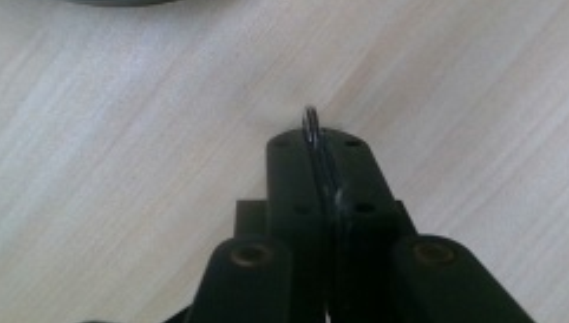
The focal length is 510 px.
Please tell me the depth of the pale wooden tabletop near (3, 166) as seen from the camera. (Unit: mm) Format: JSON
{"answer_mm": 165}
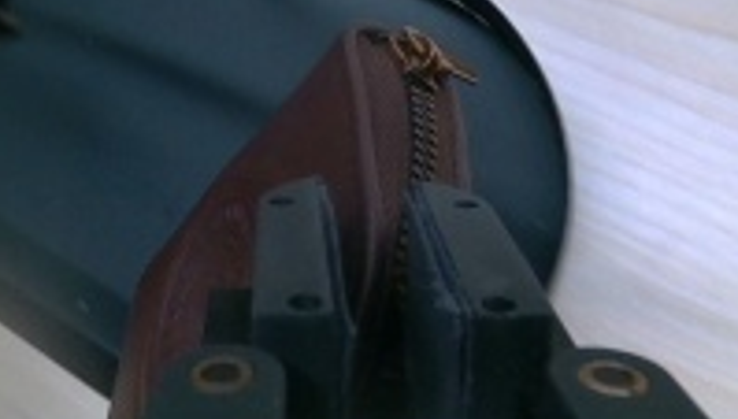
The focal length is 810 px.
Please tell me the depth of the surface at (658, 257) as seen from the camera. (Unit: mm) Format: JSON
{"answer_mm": 224}
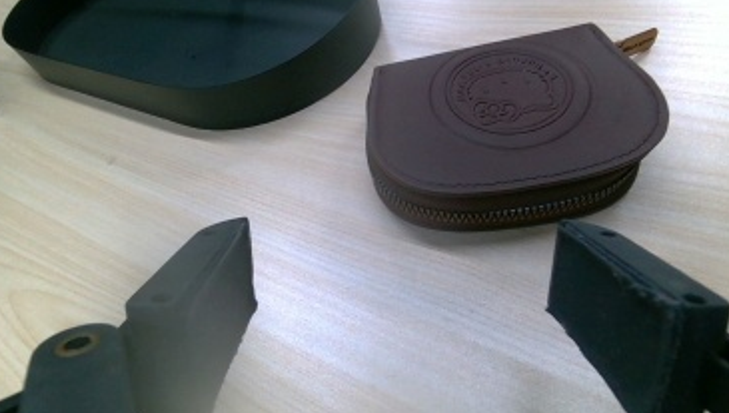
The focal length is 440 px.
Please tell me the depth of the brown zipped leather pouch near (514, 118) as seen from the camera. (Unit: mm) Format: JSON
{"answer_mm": 161}
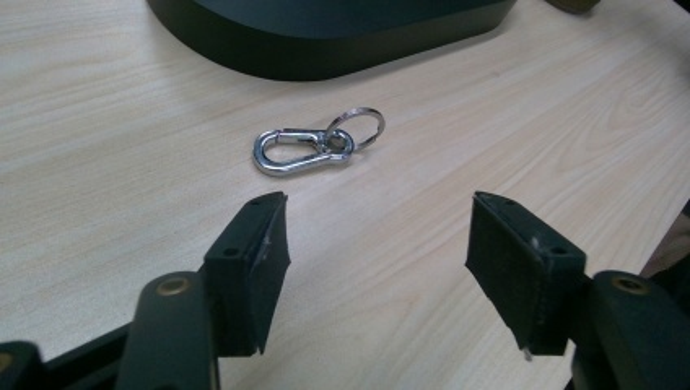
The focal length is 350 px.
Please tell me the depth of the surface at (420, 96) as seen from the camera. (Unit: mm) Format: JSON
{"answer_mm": 216}
